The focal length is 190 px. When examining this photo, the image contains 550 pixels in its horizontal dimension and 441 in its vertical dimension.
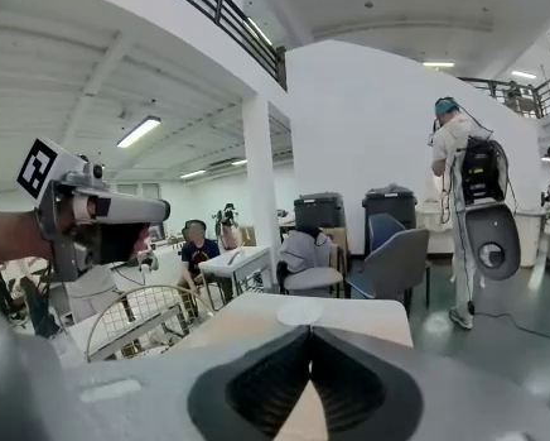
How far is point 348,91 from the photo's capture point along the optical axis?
97.10 inches

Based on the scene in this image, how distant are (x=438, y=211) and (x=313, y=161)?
1891 mm

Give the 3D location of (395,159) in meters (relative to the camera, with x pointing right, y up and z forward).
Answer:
(1.649, 0.885, 2.295)

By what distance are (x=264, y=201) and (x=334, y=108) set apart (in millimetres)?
1821

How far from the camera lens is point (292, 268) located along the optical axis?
58.76 inches

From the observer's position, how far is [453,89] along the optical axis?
1772 mm

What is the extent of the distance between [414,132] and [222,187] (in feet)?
17.84

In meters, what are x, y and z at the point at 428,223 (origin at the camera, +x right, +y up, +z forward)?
(1.827, -0.004, 1.850)

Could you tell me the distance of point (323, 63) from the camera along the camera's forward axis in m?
2.57

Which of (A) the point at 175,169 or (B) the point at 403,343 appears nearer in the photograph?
(B) the point at 403,343

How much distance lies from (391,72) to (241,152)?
404.0 centimetres

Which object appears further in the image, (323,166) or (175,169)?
(175,169)

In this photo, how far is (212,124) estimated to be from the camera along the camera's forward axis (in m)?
3.07

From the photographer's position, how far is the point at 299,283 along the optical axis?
4.252 ft

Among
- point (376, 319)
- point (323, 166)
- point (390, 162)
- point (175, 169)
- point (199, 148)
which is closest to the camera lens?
point (376, 319)

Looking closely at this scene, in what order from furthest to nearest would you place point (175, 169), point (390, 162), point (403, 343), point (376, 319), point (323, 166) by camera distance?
point (175, 169)
point (323, 166)
point (390, 162)
point (376, 319)
point (403, 343)

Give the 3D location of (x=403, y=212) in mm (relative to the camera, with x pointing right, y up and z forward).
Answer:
(1304, 96, 1692)

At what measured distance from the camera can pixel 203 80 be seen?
206.9cm

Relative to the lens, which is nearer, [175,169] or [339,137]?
[339,137]

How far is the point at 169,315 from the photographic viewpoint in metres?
1.16

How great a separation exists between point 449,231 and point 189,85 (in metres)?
3.95

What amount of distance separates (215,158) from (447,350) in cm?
603.2

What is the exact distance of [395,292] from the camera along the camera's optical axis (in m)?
0.94
